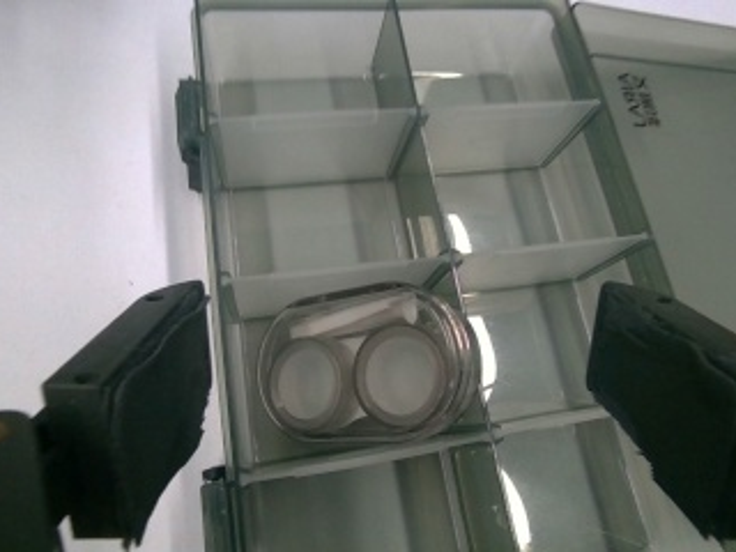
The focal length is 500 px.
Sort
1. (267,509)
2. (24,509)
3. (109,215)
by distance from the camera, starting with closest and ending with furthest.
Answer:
(24,509)
(267,509)
(109,215)

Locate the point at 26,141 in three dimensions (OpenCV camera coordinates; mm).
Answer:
(-121, -48, 173)

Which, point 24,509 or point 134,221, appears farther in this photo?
point 134,221

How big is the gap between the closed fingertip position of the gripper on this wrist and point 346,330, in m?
0.027

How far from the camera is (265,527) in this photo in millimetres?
148

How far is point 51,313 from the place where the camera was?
157 millimetres

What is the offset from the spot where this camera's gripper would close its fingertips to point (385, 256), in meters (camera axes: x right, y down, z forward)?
(0.000, -0.014, 0.069)

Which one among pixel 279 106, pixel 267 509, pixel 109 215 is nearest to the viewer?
pixel 267 509

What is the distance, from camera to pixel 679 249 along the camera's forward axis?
7.68 inches

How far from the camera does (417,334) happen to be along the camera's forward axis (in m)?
0.127

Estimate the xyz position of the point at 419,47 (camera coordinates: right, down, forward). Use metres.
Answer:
(0.020, -0.088, 0.192)

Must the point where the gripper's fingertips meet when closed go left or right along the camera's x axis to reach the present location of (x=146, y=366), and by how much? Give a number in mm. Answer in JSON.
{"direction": "left", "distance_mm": 37}

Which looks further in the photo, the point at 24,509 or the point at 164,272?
the point at 164,272

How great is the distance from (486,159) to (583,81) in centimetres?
4.1

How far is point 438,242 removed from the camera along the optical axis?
0.489 feet

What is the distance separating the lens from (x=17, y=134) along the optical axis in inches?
6.80

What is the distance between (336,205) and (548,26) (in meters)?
0.105

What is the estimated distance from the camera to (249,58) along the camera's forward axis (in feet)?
0.598

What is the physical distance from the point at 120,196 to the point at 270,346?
0.083 m

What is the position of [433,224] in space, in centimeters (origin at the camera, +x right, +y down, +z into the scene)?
(2.0, -1.6, 15.1)

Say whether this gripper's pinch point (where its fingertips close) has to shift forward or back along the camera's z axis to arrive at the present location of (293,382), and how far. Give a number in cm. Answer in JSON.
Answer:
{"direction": "forward", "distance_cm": 2.3}

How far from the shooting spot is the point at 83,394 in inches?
2.34

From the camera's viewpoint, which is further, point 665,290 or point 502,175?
point 502,175

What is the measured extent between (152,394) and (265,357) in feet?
0.225

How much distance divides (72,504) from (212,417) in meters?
0.094

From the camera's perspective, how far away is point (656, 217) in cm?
19.6
